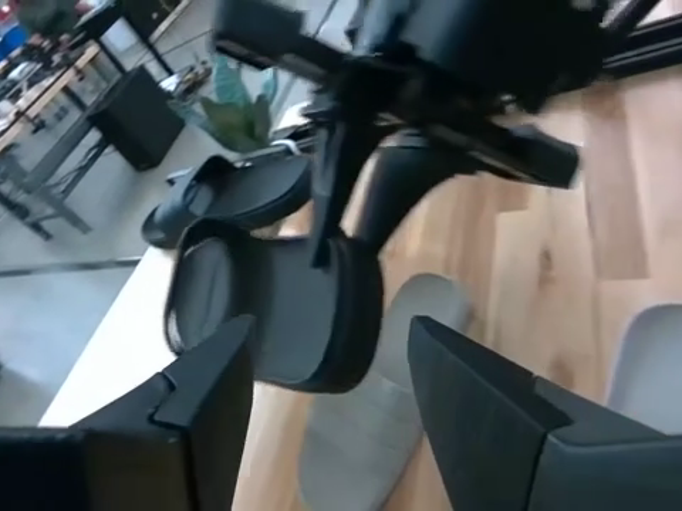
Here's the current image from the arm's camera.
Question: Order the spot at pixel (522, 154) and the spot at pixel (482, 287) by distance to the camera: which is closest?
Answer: the spot at pixel (522, 154)

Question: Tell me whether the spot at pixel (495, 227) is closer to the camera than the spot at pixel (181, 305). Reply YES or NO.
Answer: NO

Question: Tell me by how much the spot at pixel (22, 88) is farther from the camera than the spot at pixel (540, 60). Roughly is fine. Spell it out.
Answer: three thousand two hundred nineteen millimetres

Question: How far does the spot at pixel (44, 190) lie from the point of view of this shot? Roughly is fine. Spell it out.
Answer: three thousand one hundred millimetres

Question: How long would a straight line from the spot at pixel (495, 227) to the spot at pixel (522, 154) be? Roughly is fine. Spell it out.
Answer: three hundred fifty-eight millimetres

